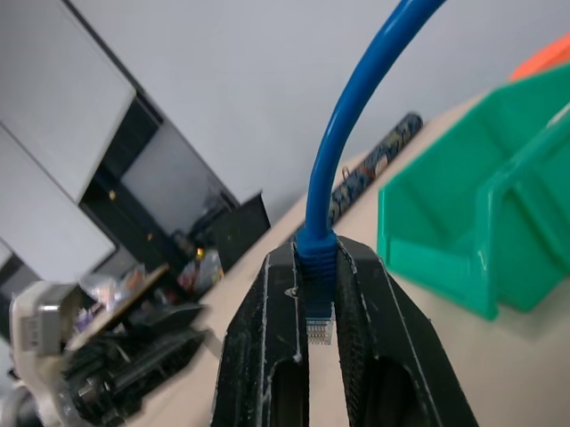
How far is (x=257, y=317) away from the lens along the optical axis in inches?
2.59

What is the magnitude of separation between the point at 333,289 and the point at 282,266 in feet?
0.066

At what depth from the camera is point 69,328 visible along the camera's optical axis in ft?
0.839

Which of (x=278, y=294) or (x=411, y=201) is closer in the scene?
(x=278, y=294)

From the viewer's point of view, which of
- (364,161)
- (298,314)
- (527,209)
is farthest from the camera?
(364,161)

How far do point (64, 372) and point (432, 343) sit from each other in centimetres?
26.7

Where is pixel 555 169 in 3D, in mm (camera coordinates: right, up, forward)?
(140, 22, 176)

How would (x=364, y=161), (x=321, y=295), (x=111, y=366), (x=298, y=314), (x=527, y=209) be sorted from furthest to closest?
(x=364, y=161) → (x=111, y=366) → (x=527, y=209) → (x=321, y=295) → (x=298, y=314)

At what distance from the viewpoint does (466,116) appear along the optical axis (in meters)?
0.287

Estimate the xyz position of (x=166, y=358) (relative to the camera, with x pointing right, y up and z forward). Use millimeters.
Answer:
(-76, -98, 235)

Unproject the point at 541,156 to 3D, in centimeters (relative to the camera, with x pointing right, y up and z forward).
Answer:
(13.1, 2.9, 17.3)

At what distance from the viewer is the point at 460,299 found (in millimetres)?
187

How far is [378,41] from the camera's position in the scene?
66mm

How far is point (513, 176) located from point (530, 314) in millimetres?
74

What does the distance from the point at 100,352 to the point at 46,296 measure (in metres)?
0.056

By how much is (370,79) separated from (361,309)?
44 mm

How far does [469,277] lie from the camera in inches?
7.09

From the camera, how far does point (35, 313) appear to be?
0.239m

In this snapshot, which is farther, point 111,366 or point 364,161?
point 364,161

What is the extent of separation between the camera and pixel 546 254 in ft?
0.590

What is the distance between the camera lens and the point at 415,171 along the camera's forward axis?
280 millimetres

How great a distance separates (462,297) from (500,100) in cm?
19.1

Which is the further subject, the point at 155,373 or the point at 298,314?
the point at 155,373
